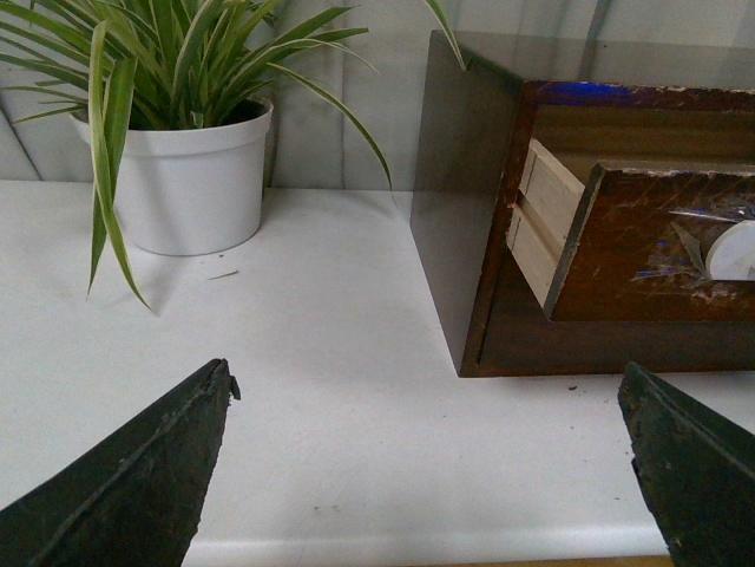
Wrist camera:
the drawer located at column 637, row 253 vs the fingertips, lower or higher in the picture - higher
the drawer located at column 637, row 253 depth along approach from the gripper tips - 0.107 metres
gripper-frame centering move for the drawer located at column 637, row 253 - 0.104 metres right, then 0.022 metres down
